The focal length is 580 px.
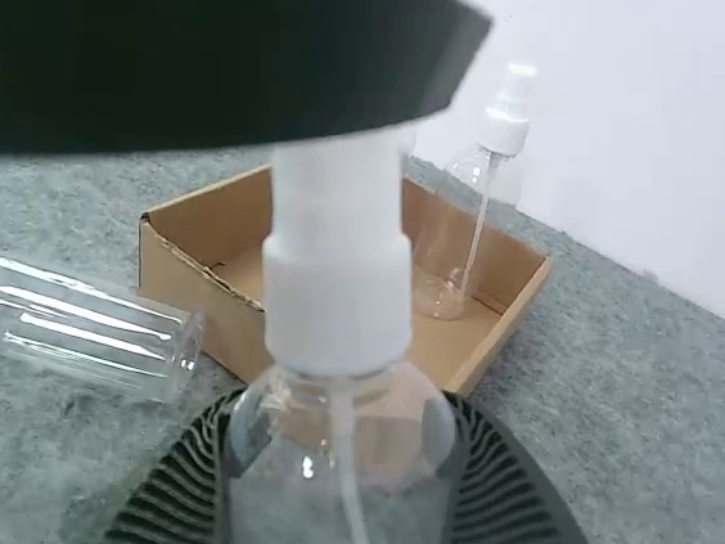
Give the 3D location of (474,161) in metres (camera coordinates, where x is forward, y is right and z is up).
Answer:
(0.334, 0.065, 0.064)

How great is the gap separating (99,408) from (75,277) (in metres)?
0.10

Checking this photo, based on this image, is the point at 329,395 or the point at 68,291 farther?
the point at 68,291

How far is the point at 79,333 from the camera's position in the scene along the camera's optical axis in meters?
0.26

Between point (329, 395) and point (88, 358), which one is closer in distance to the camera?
point (329, 395)

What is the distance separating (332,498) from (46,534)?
0.15m

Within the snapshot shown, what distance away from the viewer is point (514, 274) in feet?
1.19

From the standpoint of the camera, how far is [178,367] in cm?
25.4

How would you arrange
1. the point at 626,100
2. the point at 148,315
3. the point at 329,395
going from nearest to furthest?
the point at 329,395, the point at 148,315, the point at 626,100

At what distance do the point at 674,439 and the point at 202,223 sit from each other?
26.6cm

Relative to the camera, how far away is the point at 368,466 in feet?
0.29

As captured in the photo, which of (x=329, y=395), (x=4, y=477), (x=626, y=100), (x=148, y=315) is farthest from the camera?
(x=626, y=100)

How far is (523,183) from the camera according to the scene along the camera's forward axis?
1.701 feet

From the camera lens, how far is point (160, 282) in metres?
0.28

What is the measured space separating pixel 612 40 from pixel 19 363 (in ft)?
1.43

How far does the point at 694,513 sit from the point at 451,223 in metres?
0.19

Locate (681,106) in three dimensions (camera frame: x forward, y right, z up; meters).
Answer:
(0.431, 0.238, 0.124)

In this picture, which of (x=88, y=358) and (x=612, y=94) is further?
(x=612, y=94)

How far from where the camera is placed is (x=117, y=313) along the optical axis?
27.2 cm

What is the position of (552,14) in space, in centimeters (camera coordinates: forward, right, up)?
(44.8, 14.6, 19.8)

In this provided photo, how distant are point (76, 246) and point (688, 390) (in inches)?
13.52

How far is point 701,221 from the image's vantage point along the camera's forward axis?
1.508 feet

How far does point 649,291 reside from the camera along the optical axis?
1.255ft
